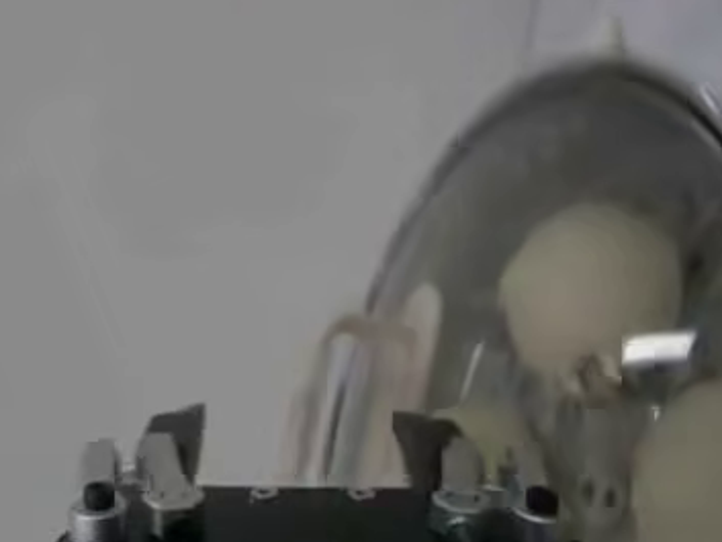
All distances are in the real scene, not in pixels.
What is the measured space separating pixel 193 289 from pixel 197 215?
0.069m

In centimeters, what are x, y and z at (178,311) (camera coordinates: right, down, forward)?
(-16.3, 3.6, 58.4)

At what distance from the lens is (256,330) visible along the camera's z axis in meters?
0.613

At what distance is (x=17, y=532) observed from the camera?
51.3 cm

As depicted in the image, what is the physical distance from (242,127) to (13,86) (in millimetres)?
211

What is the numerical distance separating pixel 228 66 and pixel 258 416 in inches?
13.19

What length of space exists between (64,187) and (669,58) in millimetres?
542

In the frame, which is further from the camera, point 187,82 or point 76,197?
point 187,82

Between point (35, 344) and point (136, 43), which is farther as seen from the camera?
point (136, 43)

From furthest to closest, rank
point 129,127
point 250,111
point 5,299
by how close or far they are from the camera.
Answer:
point 250,111
point 129,127
point 5,299

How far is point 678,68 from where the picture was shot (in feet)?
2.007

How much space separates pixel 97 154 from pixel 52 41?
0.114 metres

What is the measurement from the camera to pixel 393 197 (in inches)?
27.62

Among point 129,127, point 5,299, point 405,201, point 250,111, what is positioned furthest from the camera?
point 405,201

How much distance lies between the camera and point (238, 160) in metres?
0.632

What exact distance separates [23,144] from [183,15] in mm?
200

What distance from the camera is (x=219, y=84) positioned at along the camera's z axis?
0.637m

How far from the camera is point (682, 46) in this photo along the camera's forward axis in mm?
617

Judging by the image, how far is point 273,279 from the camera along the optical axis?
628 mm

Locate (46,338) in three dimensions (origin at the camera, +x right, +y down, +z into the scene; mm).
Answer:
(-265, 57, 536)

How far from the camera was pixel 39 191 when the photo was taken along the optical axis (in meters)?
0.555

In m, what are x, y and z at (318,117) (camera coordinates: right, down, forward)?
(-0.045, -0.154, 0.678)

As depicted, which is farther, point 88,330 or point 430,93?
point 430,93
